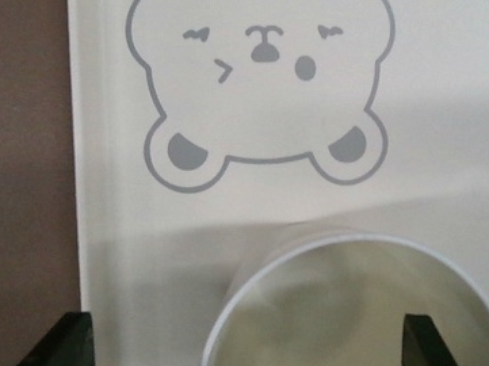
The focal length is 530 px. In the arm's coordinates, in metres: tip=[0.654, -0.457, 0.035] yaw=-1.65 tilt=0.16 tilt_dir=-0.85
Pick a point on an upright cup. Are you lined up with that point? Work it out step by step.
Upright cup: pixel (317, 355)
Going straight down, the gripper lands at: (243, 311)
Gap right in the picture ≈ 0.029 m
Gap up in the picture ≈ -0.019 m
Picture right, in the arm's axes = (cos(yaw), sin(yaw)) = (cos(-1.65), sin(-1.65)) = (-0.079, -0.997)
Picture up, in the arm's axes = (-sin(yaw), cos(yaw)) = (0.997, -0.079)
Move = gap right × picture right + gap up × picture up = 0.029 × (-0.079, -0.997) + (-0.019) × (0.997, -0.079) = (-0.021, -0.027) m
New position = tip + move = (0.654, -0.457) + (-0.021, -0.027) = (0.633, -0.484) m
Distance to move = √((-0.021)² + (-0.027)²) = 0.034 m
Lined up (within 0.02 m)? 0.034 ≥ 0.02, so no
